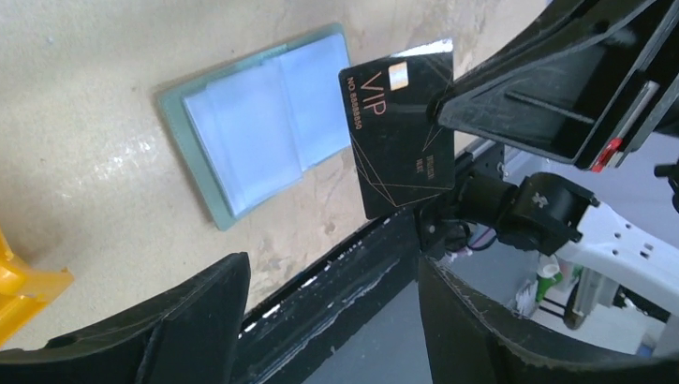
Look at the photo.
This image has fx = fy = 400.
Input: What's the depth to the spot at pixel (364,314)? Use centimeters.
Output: about 46.5 cm
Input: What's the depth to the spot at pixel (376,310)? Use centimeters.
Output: about 48.0 cm
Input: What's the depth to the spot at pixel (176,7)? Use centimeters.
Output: about 24.2 cm
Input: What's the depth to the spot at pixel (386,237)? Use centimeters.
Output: about 45.5 cm
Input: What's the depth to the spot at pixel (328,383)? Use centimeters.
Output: about 45.6 cm
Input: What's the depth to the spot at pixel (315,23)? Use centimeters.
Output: about 31.1 cm
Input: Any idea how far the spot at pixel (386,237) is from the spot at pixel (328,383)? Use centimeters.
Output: about 18.0 cm
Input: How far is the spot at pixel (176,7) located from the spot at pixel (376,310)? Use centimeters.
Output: about 37.4 cm
